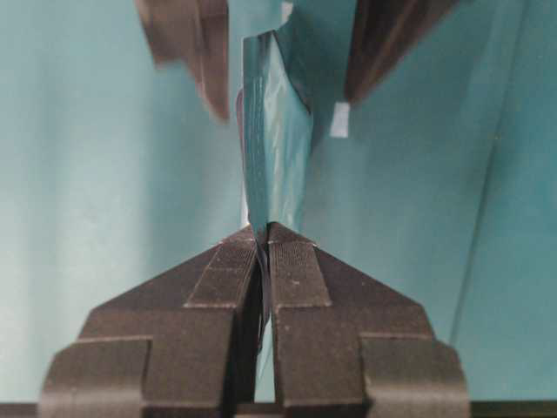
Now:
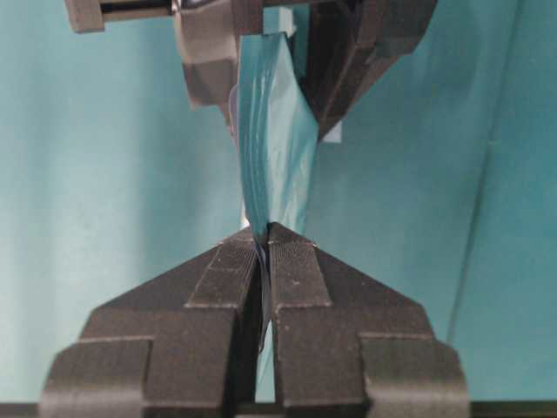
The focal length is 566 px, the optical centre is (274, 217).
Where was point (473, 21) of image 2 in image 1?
[480, 15]
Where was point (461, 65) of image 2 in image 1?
[468, 60]
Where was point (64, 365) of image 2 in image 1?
on the gripper
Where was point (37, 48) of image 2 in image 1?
[43, 46]
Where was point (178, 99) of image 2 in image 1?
[184, 96]
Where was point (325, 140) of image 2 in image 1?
[332, 135]
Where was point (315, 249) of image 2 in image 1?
on the gripper
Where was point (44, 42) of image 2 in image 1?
[50, 40]
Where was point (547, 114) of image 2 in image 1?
[555, 108]
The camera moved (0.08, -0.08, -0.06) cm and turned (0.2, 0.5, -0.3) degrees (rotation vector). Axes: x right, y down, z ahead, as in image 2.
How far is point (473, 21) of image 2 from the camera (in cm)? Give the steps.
In image 1: (480, 15)
Lens distortion: small
With the camera's turn undone = (480, 15) rotated by (-0.2, -0.5, 0.3) degrees = (475, 19)
Shift in x = 475 − 473 = 2 px, too small to triangulate
Estimated depth ≈ 28.7 cm
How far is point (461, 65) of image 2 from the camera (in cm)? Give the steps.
In image 1: (468, 60)
Lens distortion: small
With the camera's turn undone = (468, 60) rotated by (-0.2, -0.5, 0.3) degrees = (463, 64)
Shift in x = 463 − 461 = 2 px, too small to triangulate
Estimated depth ≈ 29.5 cm
